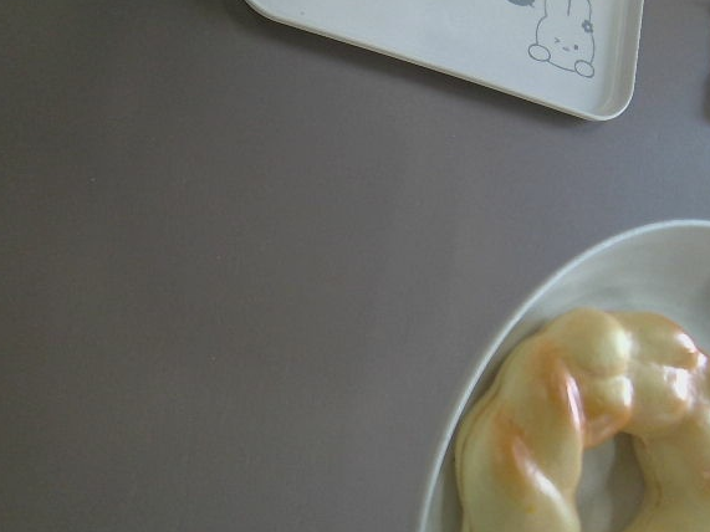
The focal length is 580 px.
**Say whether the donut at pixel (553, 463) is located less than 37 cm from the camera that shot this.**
Yes.

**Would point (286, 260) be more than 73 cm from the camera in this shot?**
No.

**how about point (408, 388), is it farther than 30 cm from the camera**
Yes.

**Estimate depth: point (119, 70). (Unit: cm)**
33.9

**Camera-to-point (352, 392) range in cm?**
37.3

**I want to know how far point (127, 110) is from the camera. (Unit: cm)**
33.9

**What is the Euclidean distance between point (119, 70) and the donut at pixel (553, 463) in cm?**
31.1

